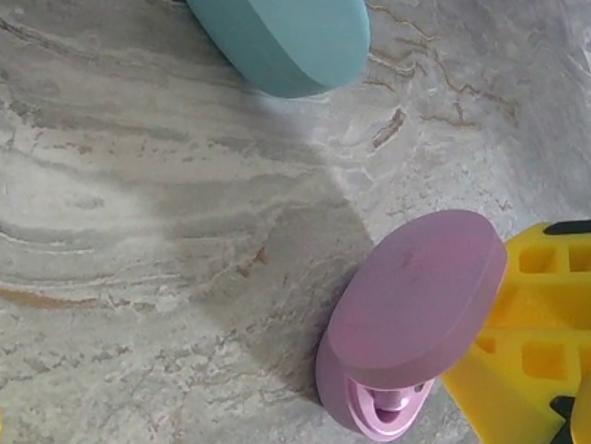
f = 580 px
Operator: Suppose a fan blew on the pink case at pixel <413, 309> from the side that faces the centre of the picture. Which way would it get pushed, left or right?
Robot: right
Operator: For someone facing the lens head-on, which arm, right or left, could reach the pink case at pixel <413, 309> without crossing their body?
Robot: left
